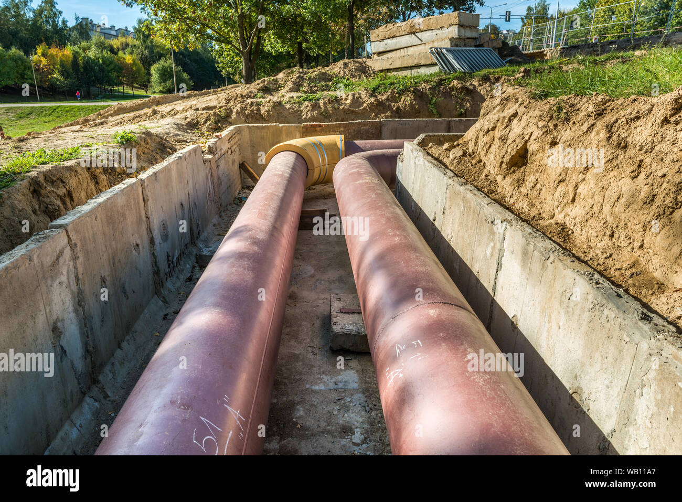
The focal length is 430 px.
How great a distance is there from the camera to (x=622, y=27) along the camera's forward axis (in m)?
32.9

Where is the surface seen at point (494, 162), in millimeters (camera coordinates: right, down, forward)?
(2288, -1310, 6320)

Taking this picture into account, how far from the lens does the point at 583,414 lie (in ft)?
9.87

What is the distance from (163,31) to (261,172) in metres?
15.2

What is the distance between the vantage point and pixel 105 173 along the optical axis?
7242mm

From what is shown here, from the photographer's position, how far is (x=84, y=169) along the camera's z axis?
6.75 m

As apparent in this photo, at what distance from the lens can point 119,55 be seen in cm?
5928

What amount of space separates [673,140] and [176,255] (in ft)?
22.4

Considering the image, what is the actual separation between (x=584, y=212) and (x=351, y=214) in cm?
315

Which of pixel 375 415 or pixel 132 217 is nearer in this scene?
pixel 375 415

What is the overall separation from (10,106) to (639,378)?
120 feet

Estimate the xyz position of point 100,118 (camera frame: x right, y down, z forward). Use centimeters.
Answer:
(-892, -493, 1580)

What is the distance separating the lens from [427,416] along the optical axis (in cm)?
270

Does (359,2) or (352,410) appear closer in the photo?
(352,410)

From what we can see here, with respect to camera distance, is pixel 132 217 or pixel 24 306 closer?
pixel 24 306

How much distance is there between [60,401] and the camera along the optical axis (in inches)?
152

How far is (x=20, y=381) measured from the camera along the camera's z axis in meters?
3.29

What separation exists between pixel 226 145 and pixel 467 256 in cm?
818

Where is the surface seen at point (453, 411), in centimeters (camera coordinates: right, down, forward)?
(69, 98, 261)

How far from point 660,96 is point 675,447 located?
340 centimetres

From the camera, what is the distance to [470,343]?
10.4ft
